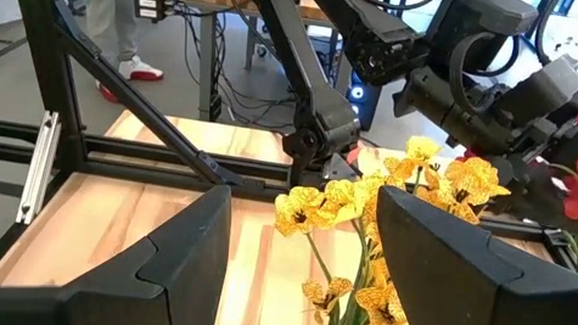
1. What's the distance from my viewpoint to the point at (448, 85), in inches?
About 14.7 inches.
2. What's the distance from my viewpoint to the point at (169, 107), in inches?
About 87.6 inches.
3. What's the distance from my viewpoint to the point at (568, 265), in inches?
About 22.0 inches.
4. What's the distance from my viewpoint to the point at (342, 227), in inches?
About 23.0 inches.
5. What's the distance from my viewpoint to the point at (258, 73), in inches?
About 104.4 inches.
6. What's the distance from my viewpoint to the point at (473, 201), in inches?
About 9.9 inches.
